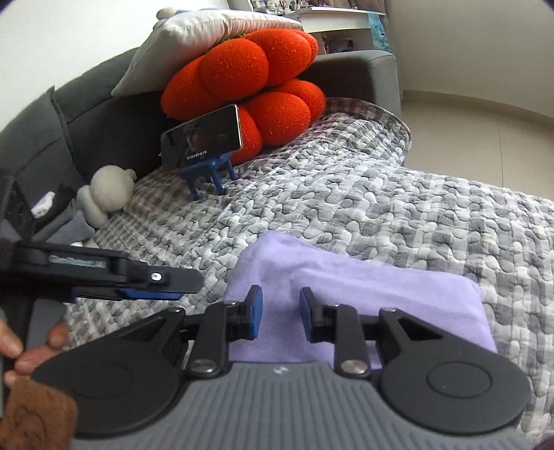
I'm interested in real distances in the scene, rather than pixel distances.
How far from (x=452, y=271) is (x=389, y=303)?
7.5cm

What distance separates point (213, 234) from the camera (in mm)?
302

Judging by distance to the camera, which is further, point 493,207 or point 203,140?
point 203,140

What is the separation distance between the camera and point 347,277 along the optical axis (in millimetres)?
170

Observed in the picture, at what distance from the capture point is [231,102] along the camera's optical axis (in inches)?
17.69

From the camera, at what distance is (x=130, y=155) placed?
0.599 meters

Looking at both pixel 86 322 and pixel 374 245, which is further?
pixel 86 322

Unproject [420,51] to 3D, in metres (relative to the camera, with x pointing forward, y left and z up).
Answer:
(1.303, -1.024, 1.286)

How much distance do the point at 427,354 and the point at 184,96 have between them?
49.5 centimetres

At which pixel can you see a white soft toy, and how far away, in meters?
(107,190), 0.464 meters

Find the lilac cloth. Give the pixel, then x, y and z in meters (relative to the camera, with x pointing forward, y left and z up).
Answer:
(364, 294), at (0.156, -0.055, -0.042)

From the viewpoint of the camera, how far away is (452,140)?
3.566 ft

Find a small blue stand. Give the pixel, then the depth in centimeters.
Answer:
(208, 171), 37.7 centimeters

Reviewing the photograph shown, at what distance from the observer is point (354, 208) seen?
25.7 cm

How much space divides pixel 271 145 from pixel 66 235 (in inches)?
16.16

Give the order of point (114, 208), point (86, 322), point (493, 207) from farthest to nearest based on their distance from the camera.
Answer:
point (114, 208)
point (86, 322)
point (493, 207)

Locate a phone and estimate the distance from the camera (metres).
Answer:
[201, 137], 0.382 metres

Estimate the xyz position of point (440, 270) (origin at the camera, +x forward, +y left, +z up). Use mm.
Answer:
(177, -131, -33)

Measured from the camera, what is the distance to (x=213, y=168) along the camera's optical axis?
373 millimetres

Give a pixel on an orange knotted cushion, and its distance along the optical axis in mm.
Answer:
[249, 80], 392 mm

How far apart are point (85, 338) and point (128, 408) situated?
32.5 cm

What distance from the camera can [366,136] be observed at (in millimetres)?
457
